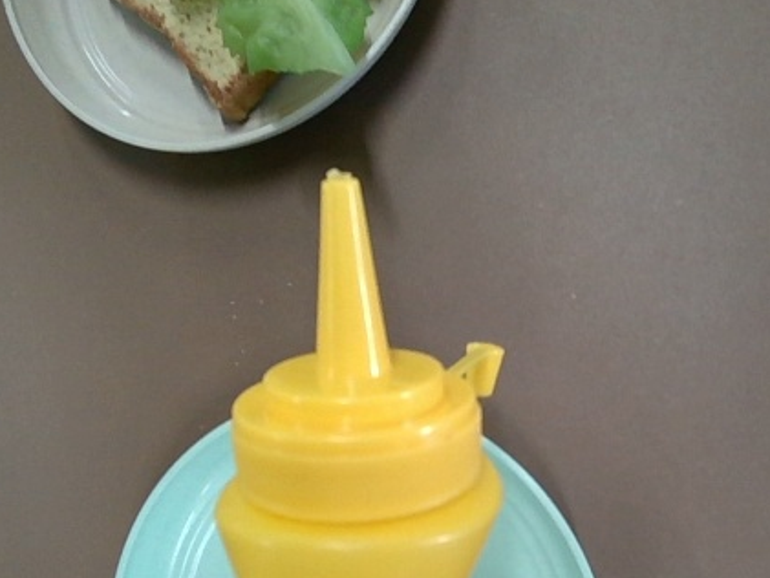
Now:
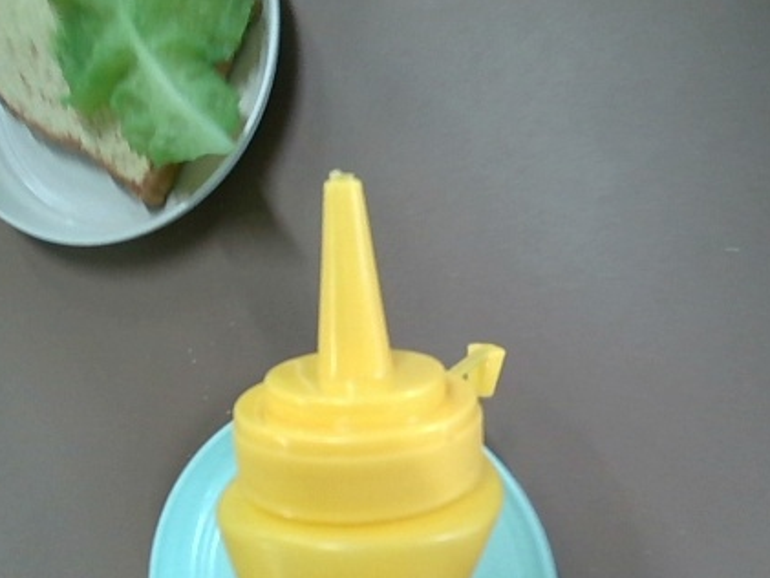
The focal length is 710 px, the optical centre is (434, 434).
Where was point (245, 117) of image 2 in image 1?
[371, 39]
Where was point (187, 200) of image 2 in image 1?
[275, 123]
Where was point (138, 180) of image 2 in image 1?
[221, 83]
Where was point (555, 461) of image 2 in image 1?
[640, 554]
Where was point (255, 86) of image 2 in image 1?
[390, 5]
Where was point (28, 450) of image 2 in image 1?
[14, 369]
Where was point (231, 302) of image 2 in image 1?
[295, 258]
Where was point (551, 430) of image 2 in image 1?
[645, 515]
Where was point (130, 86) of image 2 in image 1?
out of view
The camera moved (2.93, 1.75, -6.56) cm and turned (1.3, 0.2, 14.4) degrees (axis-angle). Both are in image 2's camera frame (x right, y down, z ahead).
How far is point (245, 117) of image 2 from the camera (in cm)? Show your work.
Same point in image 1: (371, 39)
Lens distortion: small
Corrected for the turn = (371, 39) rotated by (-1.3, -0.2, -14.4) degrees = (276, 87)
Parallax in x = 276 - 245 = 31 px
Pixels from centre = 276 - 434 = -158 px
Depth = (focal length × move right - pixels from centre × move ahead) / parallax = (710 × 2.93 - (-158) × (-6.56)) / 31 = (2080.3 - 1036.48) / 31 = 1043.82 / 31 = 33.7 cm
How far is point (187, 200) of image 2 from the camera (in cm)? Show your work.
Same point in image 1: (275, 123)
Lens distortion: small
Corrected for the turn = (275, 123) rotated by (-1.3, -0.2, -14.4) degrees = (204, 191)
Parallax in x = 204 - 187 = 17 px
Pixels from centre = 204 - 434 = -230 px
Depth = (focal length × move right - pixels from centre × move ahead) / parallax = (710 × 2.93 - (-230) × (-6.56)) / 17 = (2080.3 - 1508.8) / 17 = 571.5 / 17 = 33.6 cm
